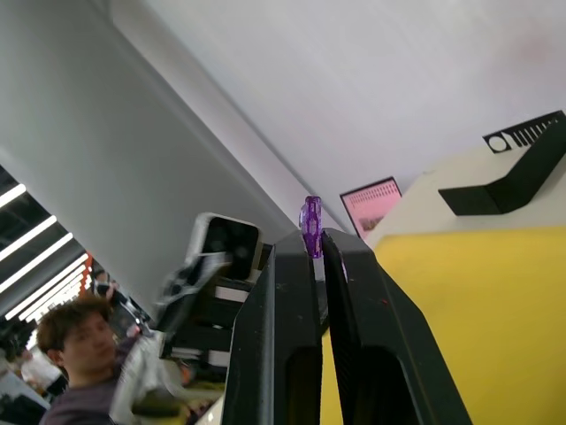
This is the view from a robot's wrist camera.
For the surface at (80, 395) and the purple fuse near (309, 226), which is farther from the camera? the surface at (80, 395)
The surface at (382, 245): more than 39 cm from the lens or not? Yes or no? yes
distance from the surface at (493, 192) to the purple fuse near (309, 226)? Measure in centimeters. 54.3 cm
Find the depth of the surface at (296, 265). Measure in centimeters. 7.2 cm
